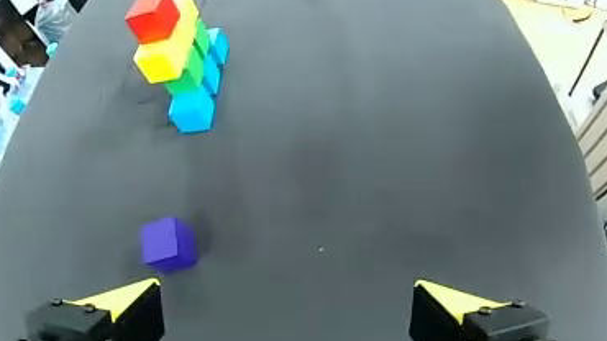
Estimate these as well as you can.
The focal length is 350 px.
Query: Hit the yellow cube at (161, 61) from its right side, as seen in the image: would it move toward the picture's middle? Format: JSON
Result: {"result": "no"}
Query: Relative to the purple cube at (168, 241), is steering to the left a move away from or toward it? Format: JSON
Result: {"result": "toward"}
Query: In OpenGL-style texture coordinates with v = 0 at the bottom of the image, which has the smaller v, the purple cube at (168, 241) or the blue cube at (191, 112)? Format: JSON
Result: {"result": "the purple cube"}
Query: If the yellow cube at (161, 61) swapped spots with whatever lies at the centre of the frame, would the yellow cube at (161, 61) head left or right? Format: JSON
Result: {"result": "right"}
